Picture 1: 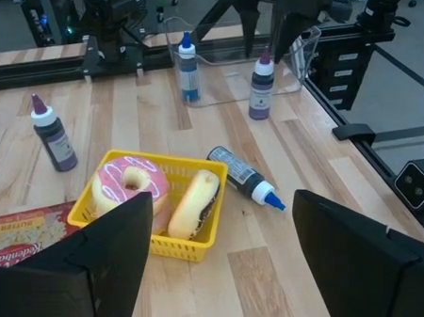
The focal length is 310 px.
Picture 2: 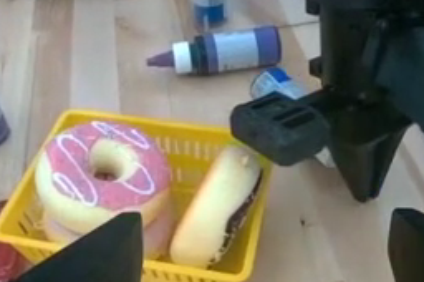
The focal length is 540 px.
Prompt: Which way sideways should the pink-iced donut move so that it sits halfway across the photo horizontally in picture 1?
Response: right

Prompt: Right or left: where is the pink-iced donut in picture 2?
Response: left

